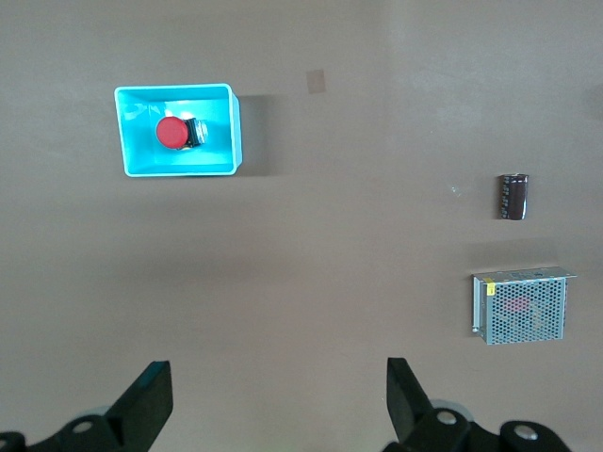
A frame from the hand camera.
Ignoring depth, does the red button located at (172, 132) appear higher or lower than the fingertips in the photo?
higher

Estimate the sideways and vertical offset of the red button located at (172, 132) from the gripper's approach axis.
14.9 cm left and 15.5 cm up

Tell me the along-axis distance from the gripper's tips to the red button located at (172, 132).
28.9 cm

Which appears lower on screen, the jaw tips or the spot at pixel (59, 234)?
the jaw tips

